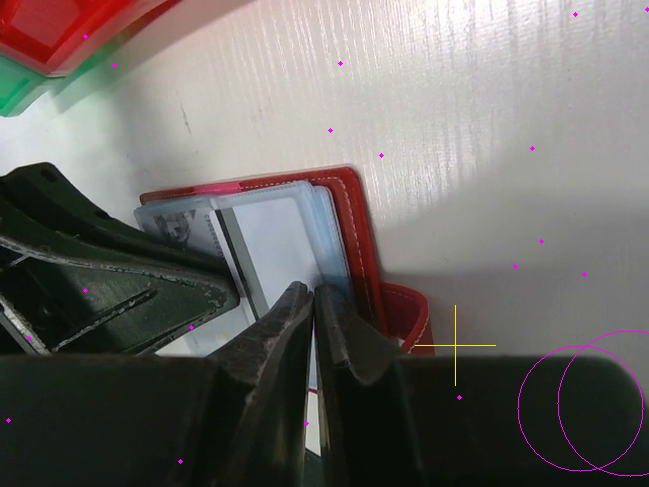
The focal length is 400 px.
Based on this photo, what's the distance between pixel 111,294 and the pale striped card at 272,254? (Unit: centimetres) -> approx. 8 centimetres
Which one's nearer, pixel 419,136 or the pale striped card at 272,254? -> pixel 419,136
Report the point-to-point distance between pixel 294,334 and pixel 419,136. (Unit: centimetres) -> approx. 6 centimetres
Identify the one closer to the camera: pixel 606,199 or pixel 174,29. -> pixel 606,199
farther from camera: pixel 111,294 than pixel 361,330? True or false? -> true
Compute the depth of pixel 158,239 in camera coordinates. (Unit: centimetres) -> approx. 20 centimetres
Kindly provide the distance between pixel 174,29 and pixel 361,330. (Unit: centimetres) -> approx. 14 centimetres
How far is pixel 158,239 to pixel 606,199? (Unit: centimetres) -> approx. 18 centimetres
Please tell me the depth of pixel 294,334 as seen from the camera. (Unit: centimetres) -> approx. 9 centimetres
